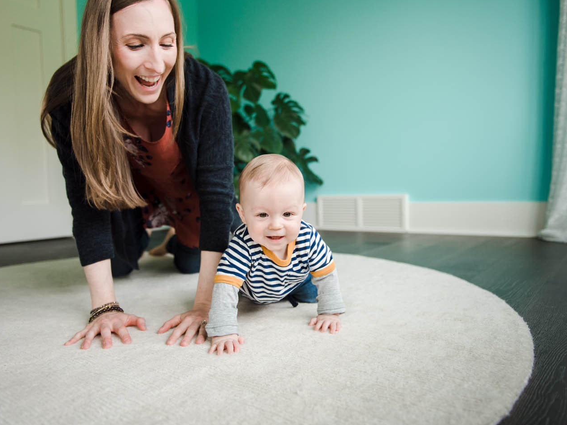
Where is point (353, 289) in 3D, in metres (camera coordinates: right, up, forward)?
(0.22, -0.24, 1.30)

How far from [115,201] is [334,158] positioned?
229cm

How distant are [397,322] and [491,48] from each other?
2145 mm

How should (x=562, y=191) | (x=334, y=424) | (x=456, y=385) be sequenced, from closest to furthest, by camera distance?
(x=334, y=424) < (x=456, y=385) < (x=562, y=191)

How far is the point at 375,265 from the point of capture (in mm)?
1668

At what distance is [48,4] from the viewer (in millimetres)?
2790

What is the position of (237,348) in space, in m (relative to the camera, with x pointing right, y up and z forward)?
(-0.09, -0.27, 0.83)

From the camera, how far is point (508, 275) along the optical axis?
4.78 ft

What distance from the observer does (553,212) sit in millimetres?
2242

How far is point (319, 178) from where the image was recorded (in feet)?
10.5

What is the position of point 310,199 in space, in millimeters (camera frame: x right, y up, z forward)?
(217, 100, 3331)

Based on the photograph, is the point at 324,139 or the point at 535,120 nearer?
the point at 535,120

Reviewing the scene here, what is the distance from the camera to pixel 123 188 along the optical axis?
3.58ft

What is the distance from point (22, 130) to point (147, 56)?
229cm

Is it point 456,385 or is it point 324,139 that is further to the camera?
point 324,139

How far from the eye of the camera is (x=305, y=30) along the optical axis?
3.24 m

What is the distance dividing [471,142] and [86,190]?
230cm

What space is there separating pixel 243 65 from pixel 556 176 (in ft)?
8.27

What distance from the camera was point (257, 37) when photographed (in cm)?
353

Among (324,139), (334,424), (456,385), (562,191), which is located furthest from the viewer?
(324,139)

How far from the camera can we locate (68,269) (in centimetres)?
177

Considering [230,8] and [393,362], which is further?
[230,8]

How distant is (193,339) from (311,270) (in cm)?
31
